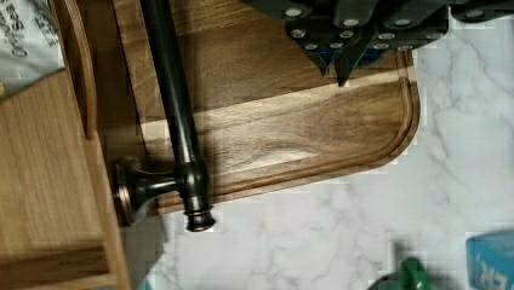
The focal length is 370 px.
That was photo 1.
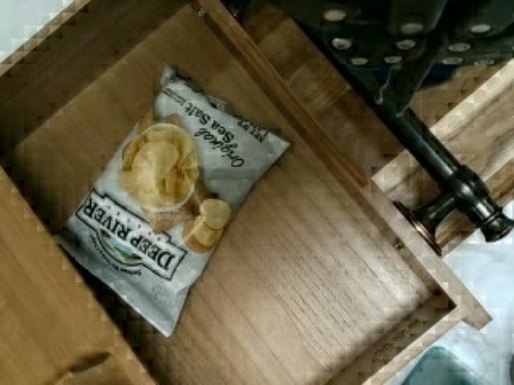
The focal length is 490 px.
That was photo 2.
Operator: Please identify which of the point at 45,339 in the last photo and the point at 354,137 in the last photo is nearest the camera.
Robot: the point at 45,339 in the last photo
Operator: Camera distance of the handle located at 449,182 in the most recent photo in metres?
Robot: approximately 0.349 meters
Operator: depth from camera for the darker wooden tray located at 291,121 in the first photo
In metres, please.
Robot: approximately 0.359 meters
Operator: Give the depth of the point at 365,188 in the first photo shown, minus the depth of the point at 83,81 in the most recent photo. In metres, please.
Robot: -0.069 meters
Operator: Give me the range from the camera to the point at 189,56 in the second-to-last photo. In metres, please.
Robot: approximately 0.354 meters
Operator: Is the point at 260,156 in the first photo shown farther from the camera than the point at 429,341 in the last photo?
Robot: yes
